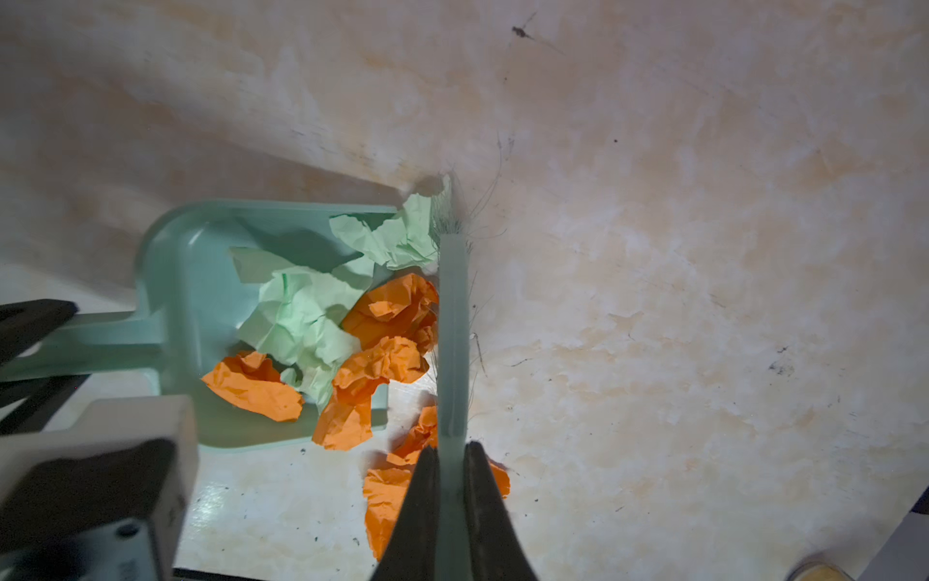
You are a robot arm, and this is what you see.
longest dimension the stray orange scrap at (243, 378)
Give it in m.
0.053 m

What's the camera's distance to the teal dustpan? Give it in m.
0.187 m

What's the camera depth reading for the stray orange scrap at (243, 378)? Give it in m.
0.190 m

